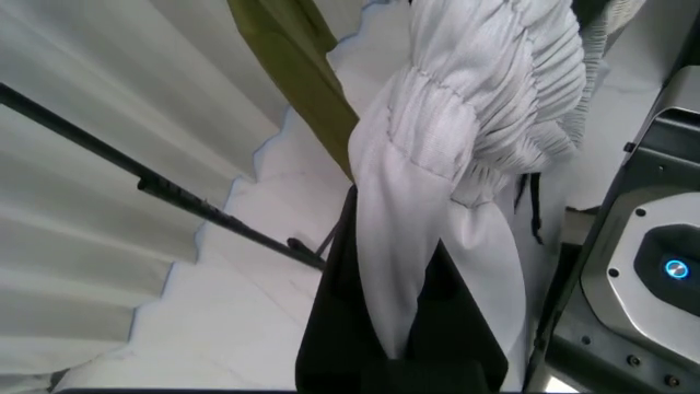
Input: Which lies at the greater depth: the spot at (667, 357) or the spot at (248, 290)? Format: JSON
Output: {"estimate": "spot at (248, 290)"}
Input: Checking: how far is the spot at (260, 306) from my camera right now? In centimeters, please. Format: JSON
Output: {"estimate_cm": 125.3}
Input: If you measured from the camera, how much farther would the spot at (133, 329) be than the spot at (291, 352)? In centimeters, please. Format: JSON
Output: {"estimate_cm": 25.2}
